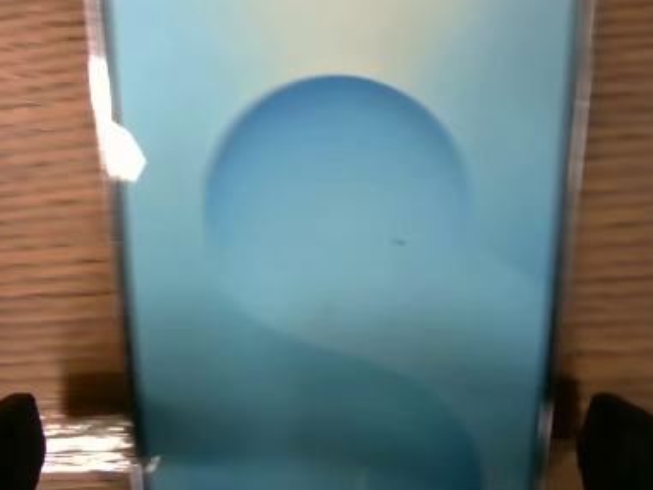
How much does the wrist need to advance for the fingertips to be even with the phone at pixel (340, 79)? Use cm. About 1.1 centimeters
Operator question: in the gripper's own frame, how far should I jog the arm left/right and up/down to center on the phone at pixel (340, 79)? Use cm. Right by 0.4 centimeters, up by 5.6 centimeters
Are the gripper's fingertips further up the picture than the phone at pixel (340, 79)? No
